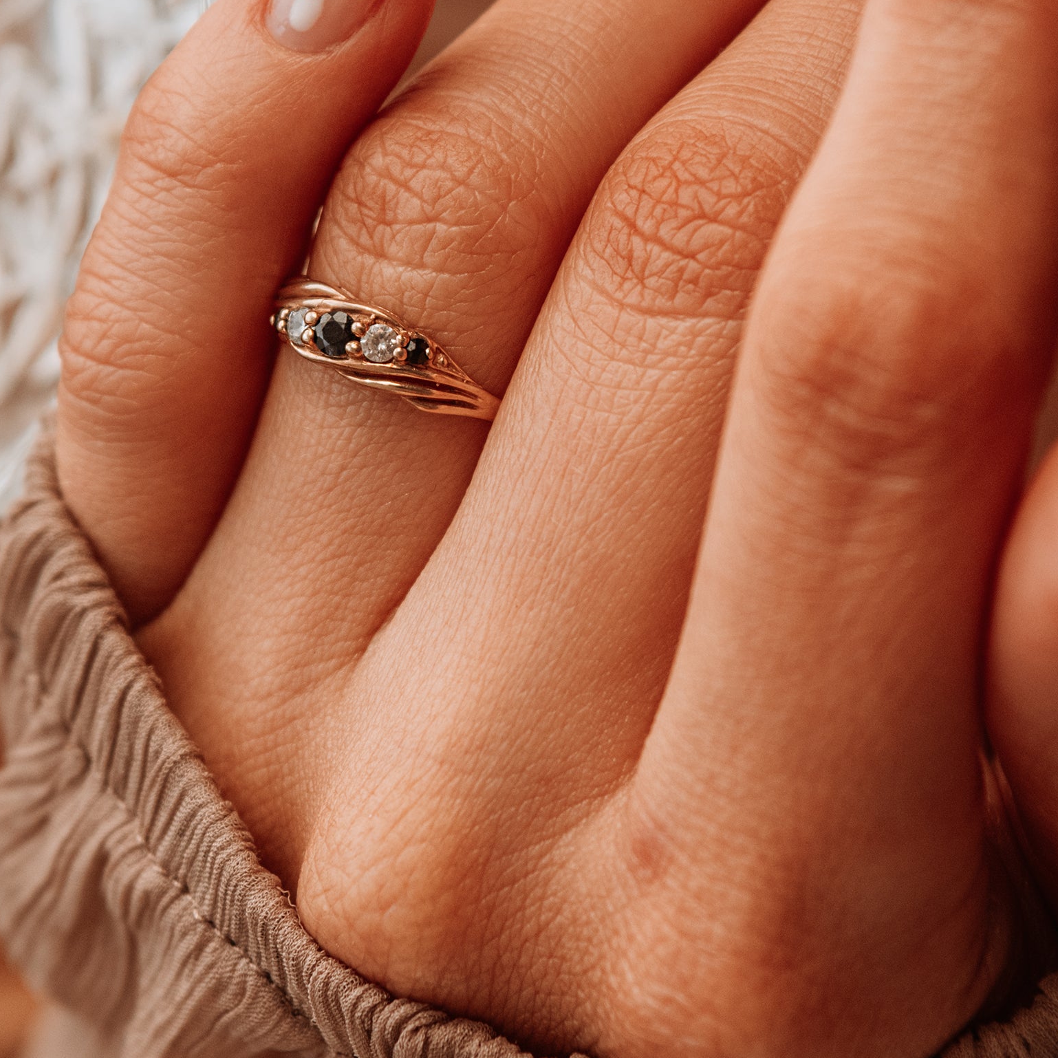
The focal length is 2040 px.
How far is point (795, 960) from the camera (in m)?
0.137
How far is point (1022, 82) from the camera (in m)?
0.126
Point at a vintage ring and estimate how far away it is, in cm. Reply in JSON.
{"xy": [377, 350], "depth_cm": 14.8}
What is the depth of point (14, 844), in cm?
17.6
